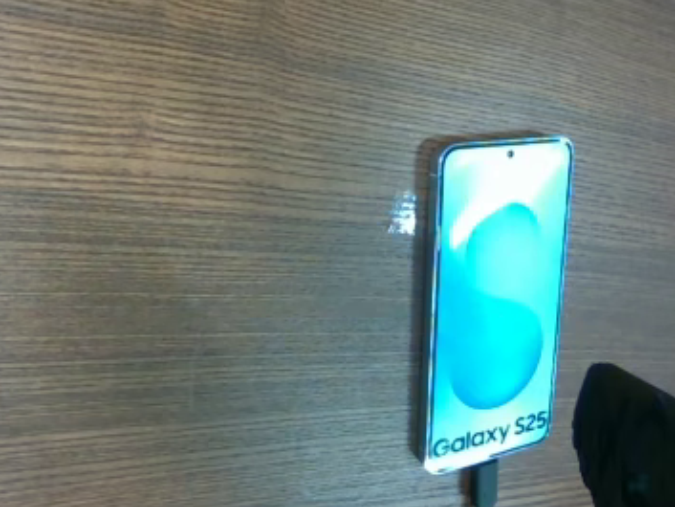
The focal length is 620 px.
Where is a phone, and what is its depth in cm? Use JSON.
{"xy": [500, 198], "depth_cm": 25.8}
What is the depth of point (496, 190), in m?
0.256
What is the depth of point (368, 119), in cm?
23.7
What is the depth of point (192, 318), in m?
0.221
